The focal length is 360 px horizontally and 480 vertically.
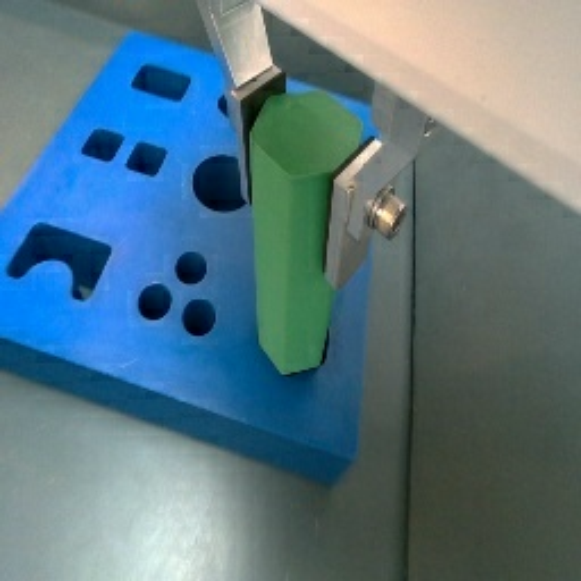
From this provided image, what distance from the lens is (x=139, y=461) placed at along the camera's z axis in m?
0.211

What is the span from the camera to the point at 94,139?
256 mm

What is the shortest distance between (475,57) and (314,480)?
19.5 cm

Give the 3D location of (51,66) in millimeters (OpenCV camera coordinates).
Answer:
(-235, -169, 353)

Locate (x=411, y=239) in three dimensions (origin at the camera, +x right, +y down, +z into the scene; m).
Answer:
(0.114, -0.034, 0.316)

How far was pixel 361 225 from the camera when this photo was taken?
11.7 cm

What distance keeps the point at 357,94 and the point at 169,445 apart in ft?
1.057

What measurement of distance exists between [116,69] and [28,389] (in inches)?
7.69

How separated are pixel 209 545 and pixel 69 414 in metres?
0.106

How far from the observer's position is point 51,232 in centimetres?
21.9

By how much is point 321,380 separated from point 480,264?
14.4 cm

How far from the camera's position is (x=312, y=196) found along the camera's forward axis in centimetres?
12.1

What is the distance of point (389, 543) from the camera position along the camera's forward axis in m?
0.209

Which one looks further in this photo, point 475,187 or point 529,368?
point 475,187

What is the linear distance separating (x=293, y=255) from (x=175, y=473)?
13.7 centimetres

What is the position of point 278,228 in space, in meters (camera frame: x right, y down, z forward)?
(-0.002, -0.018, 0.133)

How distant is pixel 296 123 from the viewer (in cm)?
12.9

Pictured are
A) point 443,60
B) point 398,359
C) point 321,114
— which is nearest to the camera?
point 443,60

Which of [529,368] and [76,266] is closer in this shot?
[529,368]

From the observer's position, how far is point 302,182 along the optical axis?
4.61 inches

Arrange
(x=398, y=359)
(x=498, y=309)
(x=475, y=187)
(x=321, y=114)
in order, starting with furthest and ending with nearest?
1. (x=475, y=187)
2. (x=398, y=359)
3. (x=498, y=309)
4. (x=321, y=114)

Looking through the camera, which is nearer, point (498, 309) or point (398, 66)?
point (398, 66)

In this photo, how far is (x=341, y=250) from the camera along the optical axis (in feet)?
0.421
